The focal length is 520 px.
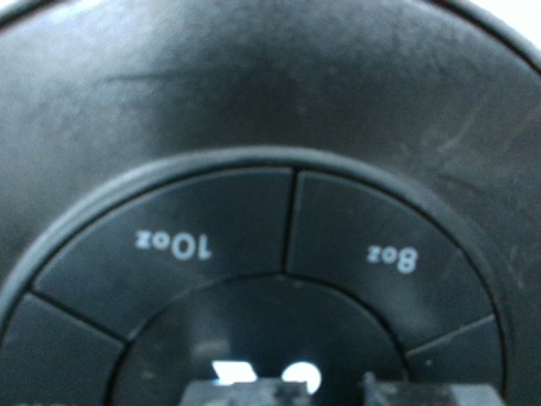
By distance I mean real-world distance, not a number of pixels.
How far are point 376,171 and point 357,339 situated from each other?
22mm

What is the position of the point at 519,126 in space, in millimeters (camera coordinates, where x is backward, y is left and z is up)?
(-61, -28, 9)

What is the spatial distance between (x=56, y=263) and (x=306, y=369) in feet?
0.108

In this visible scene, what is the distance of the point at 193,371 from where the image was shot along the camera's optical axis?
65 millimetres

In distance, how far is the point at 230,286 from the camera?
62 millimetres

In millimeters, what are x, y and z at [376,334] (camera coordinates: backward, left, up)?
(-66, -12, -17)

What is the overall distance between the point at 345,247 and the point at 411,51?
0.077 ft

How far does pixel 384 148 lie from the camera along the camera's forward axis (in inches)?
2.35

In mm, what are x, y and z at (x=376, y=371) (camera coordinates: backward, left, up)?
(-68, -13, -22)

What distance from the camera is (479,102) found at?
0.060m

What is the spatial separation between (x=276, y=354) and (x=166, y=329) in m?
0.014

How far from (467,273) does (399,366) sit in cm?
1.5

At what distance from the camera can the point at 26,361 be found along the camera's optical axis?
6.1 centimetres

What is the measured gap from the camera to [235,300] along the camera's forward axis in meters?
0.062

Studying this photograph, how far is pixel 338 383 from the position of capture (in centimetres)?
6.8

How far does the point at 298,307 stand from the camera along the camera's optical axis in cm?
6.4

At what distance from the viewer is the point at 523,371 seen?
7.1 centimetres
